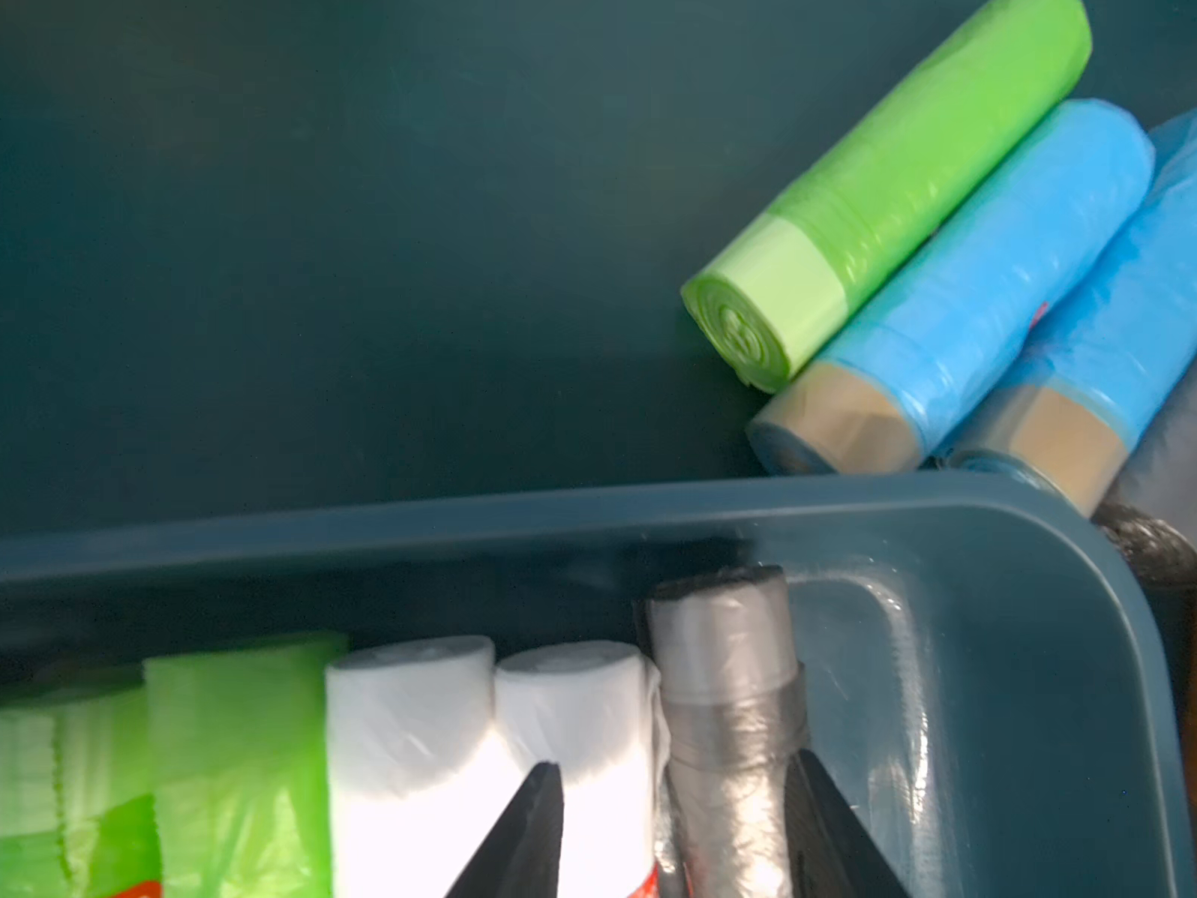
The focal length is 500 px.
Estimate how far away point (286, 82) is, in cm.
17.5
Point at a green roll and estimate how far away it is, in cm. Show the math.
Location: (842, 227)
Endpoints: (853, 129), (941, 221)
Apparent span = √((941 - 853)² + (221 - 129)²) = 127 px
True span ≈ 4.0 cm
Distance = focal length · true span / apparent span = 500 · 4.0 / 127 = 15.7 cm
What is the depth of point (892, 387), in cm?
14.8
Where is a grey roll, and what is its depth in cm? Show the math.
Location: (722, 637)
Endpoints: (671, 745), (807, 727)
Apparent span = √((807 - 671)² + (745 - 727)²) = 137 px
True span ≈ 3.8 cm
Distance = focal length · true span / apparent span = 500 · 3.8 / 137 = 13.9 cm
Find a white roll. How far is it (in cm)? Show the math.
Location: (427, 774)
Endpoints: (329, 772), (516, 763)
Apparent span = √((516 - 329)² + (772 - 763)²) = 187 px
True span ≈ 4.5 cm
Distance = focal length · true span / apparent span = 500 · 4.5 / 187 = 12.0 cm
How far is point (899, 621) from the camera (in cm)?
18.1
